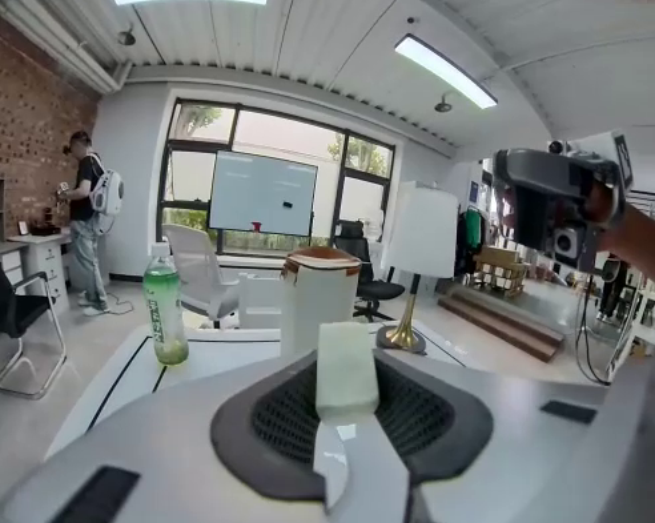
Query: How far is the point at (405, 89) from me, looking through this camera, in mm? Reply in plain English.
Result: Measured from the camera, the point at (405, 89) is 1975 millimetres away.
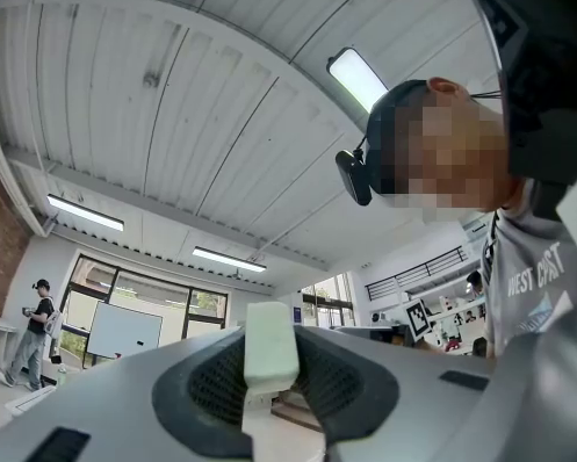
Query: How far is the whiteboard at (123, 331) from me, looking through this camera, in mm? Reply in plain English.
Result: Measured from the camera, the whiteboard at (123, 331) is 1883 millimetres away.
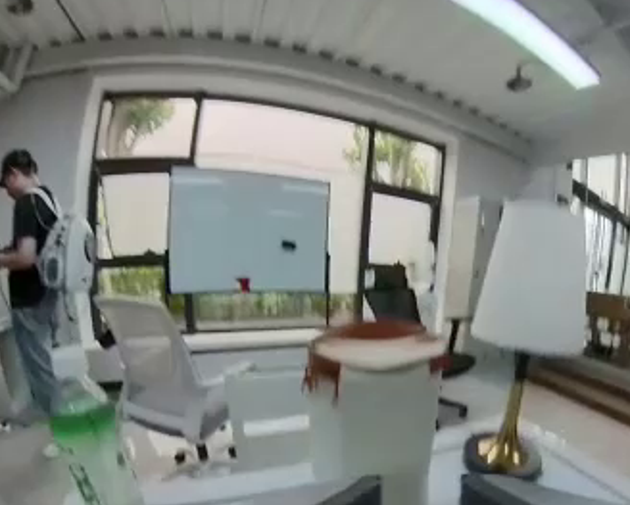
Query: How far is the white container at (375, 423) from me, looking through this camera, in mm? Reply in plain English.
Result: Measured from the camera, the white container at (375, 423) is 194 millimetres away.
